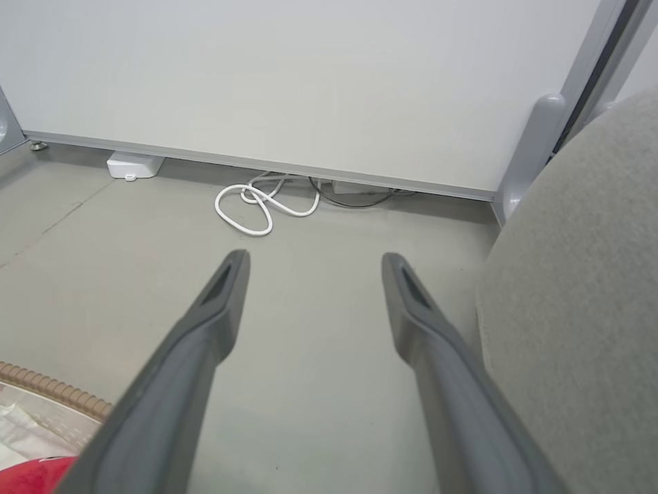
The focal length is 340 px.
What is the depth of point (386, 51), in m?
0.453
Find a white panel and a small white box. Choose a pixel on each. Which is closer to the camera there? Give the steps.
White panel: at (293, 83), depth ≈ 50.7 cm
Small white box: at (135, 164), depth ≈ 67.4 cm
Comparison: 50.7 < 67.4
Closer to the camera: white panel
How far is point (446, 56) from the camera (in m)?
0.442
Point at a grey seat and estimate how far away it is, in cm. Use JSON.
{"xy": [622, 274], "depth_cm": 15.3}
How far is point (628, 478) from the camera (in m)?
0.120
